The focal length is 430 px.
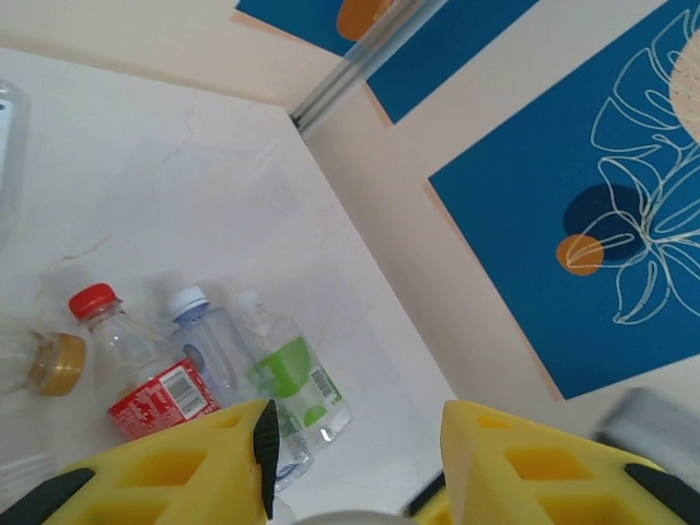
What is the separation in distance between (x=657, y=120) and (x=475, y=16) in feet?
0.979

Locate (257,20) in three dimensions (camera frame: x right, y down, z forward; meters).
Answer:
(-0.120, -0.311, 0.550)

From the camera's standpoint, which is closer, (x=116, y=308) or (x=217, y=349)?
(x=116, y=308)

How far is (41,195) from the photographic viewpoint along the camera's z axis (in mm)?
356

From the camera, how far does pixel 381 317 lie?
638 millimetres

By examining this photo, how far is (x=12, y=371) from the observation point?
273 mm

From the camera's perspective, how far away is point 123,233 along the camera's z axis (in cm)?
39.4

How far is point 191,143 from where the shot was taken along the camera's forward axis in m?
0.527

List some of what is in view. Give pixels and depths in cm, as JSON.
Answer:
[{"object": "red-capped bottle", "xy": [136, 365], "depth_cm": 29.3}]

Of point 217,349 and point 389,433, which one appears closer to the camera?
point 217,349

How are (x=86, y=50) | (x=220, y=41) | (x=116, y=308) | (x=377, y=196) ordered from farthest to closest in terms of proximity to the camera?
1. (x=377, y=196)
2. (x=220, y=41)
3. (x=86, y=50)
4. (x=116, y=308)

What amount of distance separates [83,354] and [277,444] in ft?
0.811

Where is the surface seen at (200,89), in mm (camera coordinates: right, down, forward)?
(-211, -244, 603)

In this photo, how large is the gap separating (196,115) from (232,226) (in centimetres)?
17.4

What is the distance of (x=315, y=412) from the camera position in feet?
1.256

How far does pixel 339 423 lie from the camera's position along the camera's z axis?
16.49 inches

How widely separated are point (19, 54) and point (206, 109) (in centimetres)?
21.3

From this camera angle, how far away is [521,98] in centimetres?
63.4
